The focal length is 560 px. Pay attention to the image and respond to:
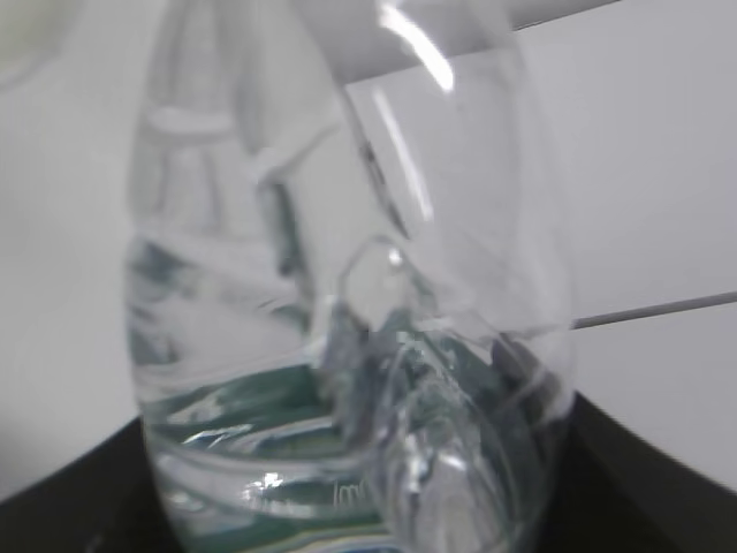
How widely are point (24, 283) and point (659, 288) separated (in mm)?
315

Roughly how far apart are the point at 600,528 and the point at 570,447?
0.012 meters

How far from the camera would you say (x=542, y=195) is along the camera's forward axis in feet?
1.045

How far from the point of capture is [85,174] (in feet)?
0.962

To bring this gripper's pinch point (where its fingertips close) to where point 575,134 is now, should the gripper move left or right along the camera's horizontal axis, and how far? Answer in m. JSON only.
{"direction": "right", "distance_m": 0.110}

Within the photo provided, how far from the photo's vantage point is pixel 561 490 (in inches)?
3.22

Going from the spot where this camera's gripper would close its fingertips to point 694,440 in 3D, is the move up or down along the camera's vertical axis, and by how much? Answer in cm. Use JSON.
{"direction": "down", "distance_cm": 8.1}

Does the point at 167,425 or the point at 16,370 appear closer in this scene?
the point at 167,425

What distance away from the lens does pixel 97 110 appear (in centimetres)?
31.4

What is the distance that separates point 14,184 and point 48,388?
89 mm

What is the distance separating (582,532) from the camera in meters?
0.074

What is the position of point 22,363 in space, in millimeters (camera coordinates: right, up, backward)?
(-140, -43, -228)

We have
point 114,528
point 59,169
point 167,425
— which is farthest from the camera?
point 59,169

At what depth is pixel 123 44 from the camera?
34.5cm

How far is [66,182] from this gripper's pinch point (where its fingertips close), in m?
0.224

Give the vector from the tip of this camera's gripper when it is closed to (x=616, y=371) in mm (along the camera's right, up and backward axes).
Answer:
(143, -41, -207)

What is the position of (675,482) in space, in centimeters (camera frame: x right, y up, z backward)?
(3.8, -2.8, -7.1)

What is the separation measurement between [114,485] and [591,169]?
11.43 inches

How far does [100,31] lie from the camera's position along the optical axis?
331mm

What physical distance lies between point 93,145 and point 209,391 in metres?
0.254

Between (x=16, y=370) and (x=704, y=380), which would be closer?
(x=16, y=370)

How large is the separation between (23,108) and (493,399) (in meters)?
0.257

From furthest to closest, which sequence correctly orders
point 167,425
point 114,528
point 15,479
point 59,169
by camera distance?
point 59,169, point 15,479, point 167,425, point 114,528

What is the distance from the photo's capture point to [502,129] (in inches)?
12.31

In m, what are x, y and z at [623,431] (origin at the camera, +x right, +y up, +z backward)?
(0.038, -0.026, -0.085)

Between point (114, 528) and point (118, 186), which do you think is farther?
point (118, 186)

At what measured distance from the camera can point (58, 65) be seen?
0.293 m
